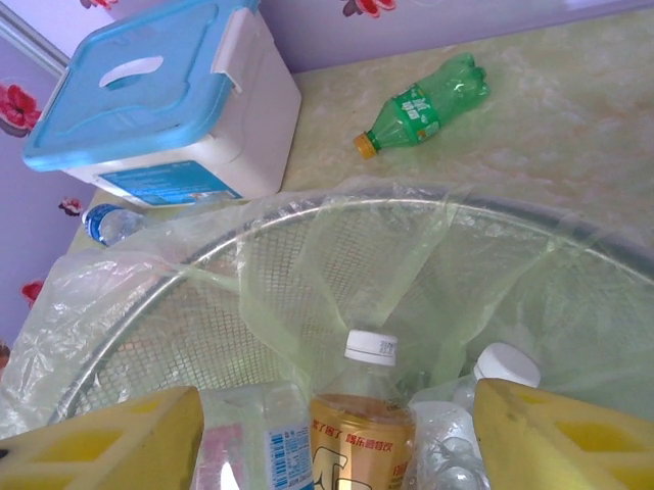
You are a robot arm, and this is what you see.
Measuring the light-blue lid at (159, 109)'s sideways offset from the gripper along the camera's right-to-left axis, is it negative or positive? positive
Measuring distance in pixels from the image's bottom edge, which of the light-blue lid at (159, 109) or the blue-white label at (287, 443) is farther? the light-blue lid
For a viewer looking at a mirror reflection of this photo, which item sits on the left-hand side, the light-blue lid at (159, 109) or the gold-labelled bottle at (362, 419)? the gold-labelled bottle
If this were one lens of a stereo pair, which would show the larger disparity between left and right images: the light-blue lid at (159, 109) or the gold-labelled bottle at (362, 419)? the gold-labelled bottle
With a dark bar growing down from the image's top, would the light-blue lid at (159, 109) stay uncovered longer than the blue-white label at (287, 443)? no
